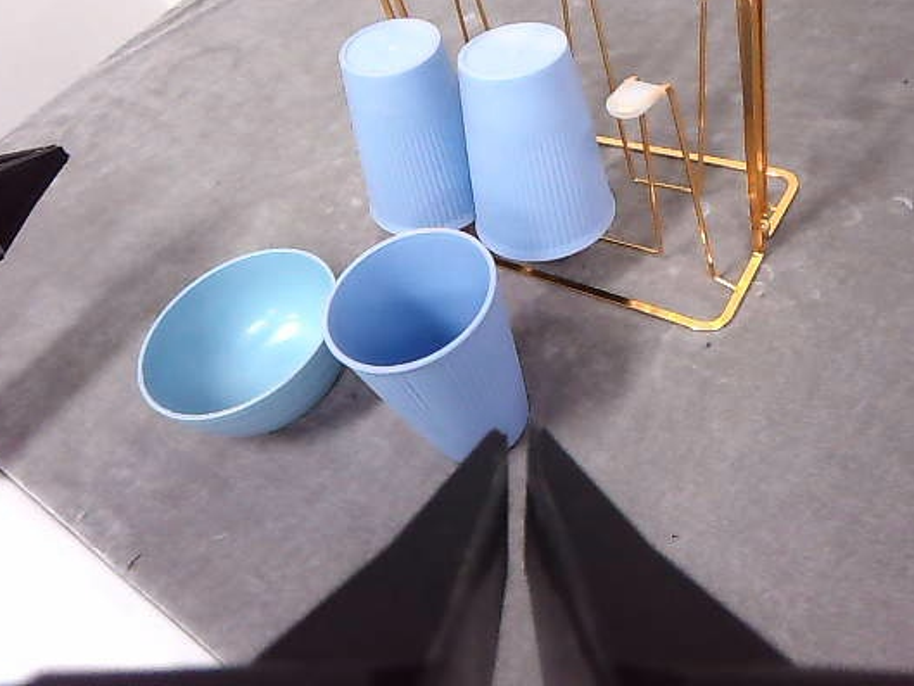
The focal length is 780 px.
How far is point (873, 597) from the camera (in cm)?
31.6
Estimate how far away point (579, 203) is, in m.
0.420
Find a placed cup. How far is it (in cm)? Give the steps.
Position in the image: (417, 313)
Opposite edges: (394, 237), (449, 457)
Apparent size = sqrt((449 - 394)**2 + (457 - 237)**2) = 227 px
Actual size ~ 11.7 cm
Distance from the camera = focal length * actual size / apparent size = 780 * 11.7 / 227 = 40.2 cm
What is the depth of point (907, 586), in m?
0.316
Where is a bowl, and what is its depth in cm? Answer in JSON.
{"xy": [235, 362], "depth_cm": 48.5}
